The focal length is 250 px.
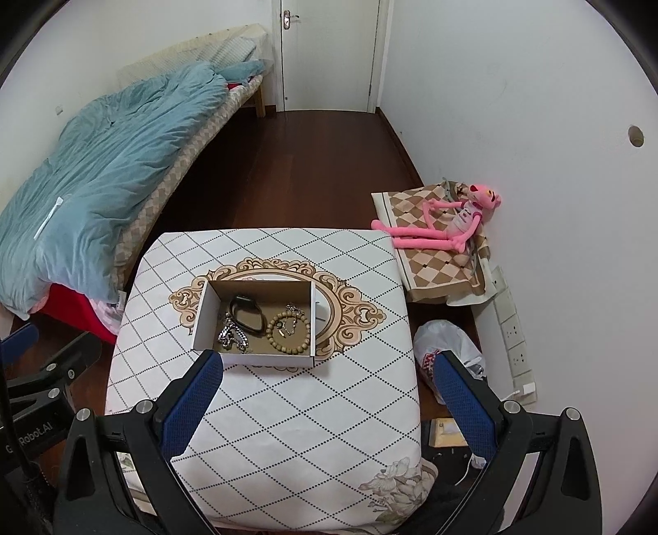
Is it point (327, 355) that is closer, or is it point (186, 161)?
point (327, 355)

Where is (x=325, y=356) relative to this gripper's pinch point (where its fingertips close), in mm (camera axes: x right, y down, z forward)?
(-4, 85, 262)

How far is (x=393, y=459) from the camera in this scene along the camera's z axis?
30.0 cm

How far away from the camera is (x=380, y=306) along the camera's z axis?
1.448 ft

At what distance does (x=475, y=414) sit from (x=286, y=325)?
0.368 meters

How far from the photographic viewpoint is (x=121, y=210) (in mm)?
476

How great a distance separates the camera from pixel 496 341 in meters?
0.667

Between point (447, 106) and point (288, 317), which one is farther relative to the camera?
point (447, 106)

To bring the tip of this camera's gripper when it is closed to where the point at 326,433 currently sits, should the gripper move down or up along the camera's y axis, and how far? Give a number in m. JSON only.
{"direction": "down", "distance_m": 0.189}

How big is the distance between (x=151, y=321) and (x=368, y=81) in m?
2.364

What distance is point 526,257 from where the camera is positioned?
1.779ft

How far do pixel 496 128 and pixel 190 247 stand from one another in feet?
3.116

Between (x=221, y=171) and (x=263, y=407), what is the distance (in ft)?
4.869

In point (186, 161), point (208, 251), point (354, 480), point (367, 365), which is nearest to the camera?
point (354, 480)

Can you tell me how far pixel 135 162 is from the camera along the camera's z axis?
533 mm

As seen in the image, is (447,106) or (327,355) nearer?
(327,355)

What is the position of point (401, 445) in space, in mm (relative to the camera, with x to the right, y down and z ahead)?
(111, 249, 311)

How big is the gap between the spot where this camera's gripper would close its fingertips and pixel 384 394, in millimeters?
282

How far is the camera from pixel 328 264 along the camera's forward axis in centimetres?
48.8

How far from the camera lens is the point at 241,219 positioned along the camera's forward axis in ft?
3.813

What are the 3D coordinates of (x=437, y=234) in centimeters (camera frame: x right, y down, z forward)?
(38.6, -15.7, 81.8)

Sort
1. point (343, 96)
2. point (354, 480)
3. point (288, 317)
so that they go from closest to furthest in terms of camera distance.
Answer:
point (354, 480)
point (288, 317)
point (343, 96)

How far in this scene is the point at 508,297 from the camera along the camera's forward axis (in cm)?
62.4

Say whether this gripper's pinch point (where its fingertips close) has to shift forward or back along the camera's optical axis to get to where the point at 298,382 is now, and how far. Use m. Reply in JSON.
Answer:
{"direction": "forward", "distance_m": 0.236}

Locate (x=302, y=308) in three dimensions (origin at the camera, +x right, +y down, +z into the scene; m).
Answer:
(-0.041, 0.048, 0.431)

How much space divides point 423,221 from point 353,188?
576mm

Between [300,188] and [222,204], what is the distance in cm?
42.9
